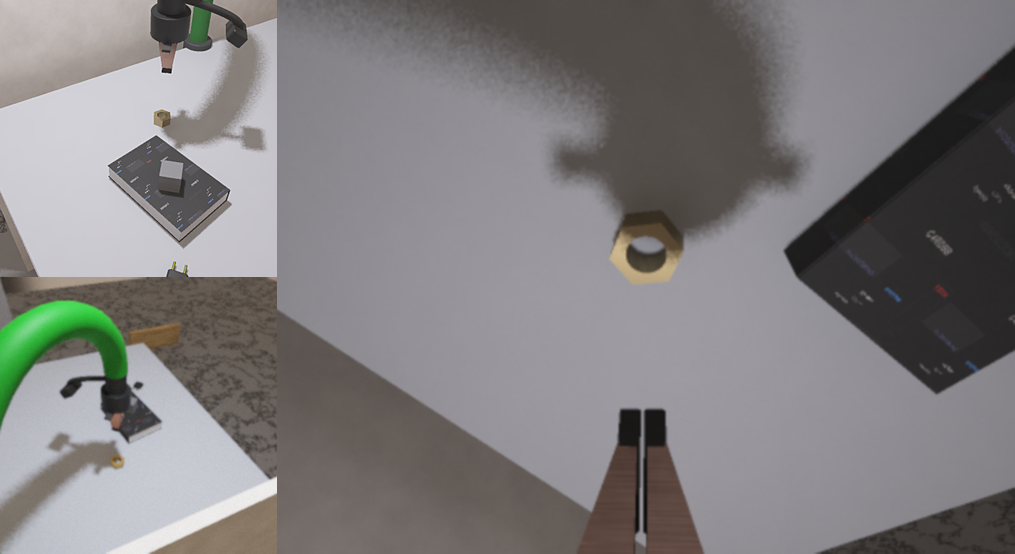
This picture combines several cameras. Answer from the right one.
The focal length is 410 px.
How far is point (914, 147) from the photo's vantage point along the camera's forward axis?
0.705 ft

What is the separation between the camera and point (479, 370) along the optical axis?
0.328 metres

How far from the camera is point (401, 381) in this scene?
0.339 meters

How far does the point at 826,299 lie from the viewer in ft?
0.777

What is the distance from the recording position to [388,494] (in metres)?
0.378

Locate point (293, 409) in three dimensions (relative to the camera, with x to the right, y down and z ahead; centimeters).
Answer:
(-30.7, 11.6, 35.9)

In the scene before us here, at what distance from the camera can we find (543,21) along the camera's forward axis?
203 mm

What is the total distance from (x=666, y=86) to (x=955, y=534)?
273.1cm

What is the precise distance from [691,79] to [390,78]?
6.30 inches

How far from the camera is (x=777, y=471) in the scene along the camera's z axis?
372 mm

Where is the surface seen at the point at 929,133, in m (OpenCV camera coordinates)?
(0.144, -0.073, 0.211)

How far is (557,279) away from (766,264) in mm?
138

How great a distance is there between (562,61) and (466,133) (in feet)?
0.225

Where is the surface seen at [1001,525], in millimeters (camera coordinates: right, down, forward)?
(1691, 1181, 1979)

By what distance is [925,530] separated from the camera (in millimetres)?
2035

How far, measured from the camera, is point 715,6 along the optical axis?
0.196 metres

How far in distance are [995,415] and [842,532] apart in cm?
19.0
